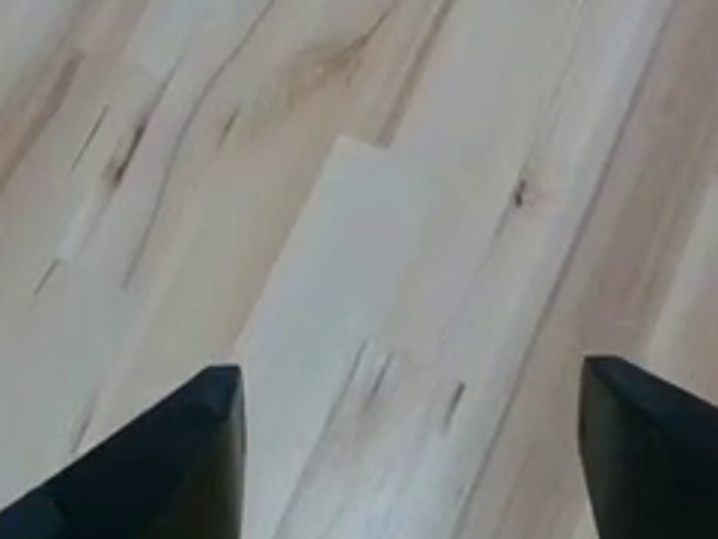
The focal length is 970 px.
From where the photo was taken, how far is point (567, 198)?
13.22 inches

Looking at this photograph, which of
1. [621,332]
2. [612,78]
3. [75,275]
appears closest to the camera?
[621,332]

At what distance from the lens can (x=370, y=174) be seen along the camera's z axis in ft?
1.168

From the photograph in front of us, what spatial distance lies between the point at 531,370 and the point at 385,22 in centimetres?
14.9

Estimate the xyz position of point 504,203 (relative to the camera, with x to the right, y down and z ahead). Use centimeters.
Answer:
(5.1, -2.3, 34.0)

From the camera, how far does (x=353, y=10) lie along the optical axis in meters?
0.382

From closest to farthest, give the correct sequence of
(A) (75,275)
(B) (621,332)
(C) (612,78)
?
(B) (621,332) → (C) (612,78) → (A) (75,275)

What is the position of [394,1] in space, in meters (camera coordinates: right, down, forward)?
(0.014, -0.106, 0.379)

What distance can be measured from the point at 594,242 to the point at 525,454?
2.93 inches

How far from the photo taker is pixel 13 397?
0.360 metres

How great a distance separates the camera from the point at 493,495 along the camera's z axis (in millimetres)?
309

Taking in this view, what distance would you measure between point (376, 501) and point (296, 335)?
2.53 inches

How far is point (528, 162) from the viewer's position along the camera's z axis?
0.343 meters

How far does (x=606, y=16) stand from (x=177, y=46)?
171mm

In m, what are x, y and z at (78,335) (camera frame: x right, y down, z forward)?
(-0.106, 0.025, 0.362)

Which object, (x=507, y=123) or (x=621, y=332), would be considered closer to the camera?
(x=621, y=332)

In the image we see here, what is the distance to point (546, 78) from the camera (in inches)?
13.87

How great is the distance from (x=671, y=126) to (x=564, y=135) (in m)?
0.036

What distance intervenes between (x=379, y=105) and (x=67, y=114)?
0.135 metres

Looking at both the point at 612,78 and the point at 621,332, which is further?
the point at 612,78

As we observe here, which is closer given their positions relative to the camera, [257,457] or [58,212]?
[257,457]

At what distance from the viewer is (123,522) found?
6.9 cm

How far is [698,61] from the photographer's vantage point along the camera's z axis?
34.1cm
